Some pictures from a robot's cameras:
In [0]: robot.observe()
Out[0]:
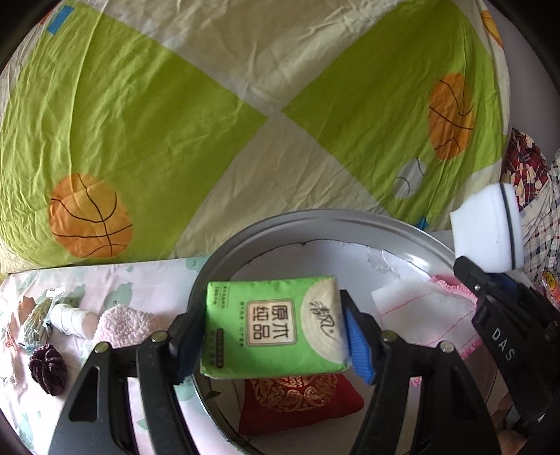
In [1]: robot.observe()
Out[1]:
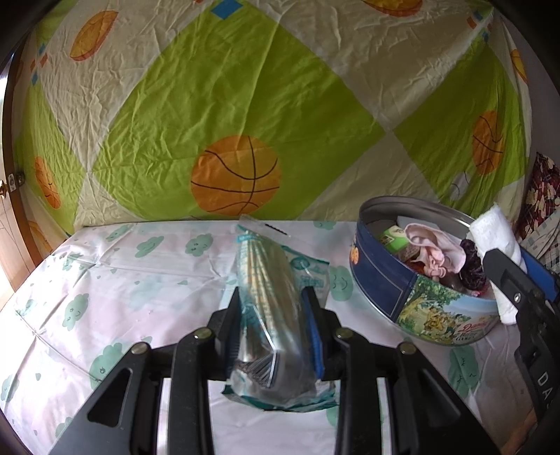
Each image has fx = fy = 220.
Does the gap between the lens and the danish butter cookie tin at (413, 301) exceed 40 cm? no
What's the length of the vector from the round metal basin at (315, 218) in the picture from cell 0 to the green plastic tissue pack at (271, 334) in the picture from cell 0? around 19.1 cm
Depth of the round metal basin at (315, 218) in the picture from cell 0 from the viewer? around 25.9 cm
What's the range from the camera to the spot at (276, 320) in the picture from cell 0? around 9.1 cm
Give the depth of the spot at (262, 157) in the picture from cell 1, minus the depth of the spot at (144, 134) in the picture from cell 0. 14.4 cm
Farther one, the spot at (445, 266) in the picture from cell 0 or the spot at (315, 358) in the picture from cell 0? the spot at (445, 266) in the picture from cell 0
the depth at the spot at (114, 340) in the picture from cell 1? around 15.9 cm
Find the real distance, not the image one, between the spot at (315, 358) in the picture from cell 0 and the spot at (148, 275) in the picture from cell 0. around 25.0 cm
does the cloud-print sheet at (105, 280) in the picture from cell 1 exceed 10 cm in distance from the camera yes
